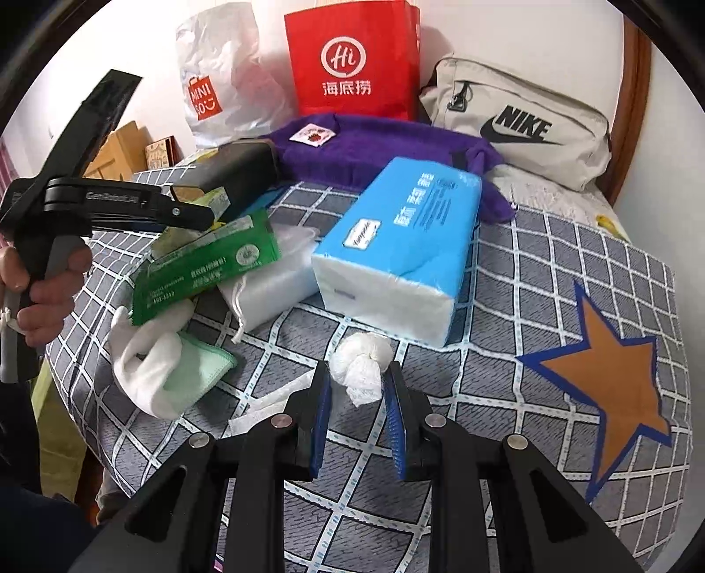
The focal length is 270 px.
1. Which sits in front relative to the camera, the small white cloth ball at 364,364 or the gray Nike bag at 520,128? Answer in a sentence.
When the small white cloth ball at 364,364 and the gray Nike bag at 520,128 are compared by distance to the camera, the closer is the small white cloth ball.
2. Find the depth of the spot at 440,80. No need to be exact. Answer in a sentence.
The spot at 440,80 has a depth from the camera of 34 cm.
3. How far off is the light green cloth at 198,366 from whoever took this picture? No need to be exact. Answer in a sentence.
The light green cloth at 198,366 appears at a camera distance of 15 cm.
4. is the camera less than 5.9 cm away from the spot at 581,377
No
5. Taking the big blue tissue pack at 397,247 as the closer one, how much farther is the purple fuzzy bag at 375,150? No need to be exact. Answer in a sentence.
The front-to-back separation from the big blue tissue pack at 397,247 back to the purple fuzzy bag at 375,150 is 22 cm.
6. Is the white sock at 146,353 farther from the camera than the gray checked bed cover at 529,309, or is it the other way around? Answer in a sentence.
Of the two, the white sock at 146,353 and the gray checked bed cover at 529,309, the farther is the gray checked bed cover.
